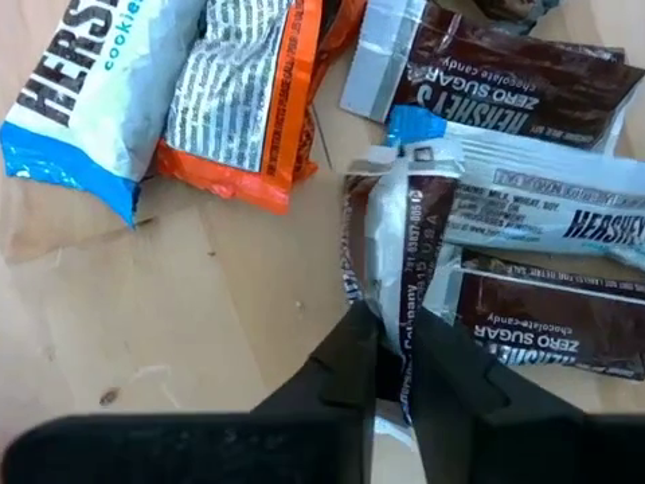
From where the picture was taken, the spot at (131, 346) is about 106 mm away.
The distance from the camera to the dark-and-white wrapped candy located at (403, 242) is 86 mm.
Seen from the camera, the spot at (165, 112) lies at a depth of 91 mm.
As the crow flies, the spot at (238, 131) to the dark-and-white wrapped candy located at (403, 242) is 40 mm.
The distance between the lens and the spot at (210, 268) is 108 mm.
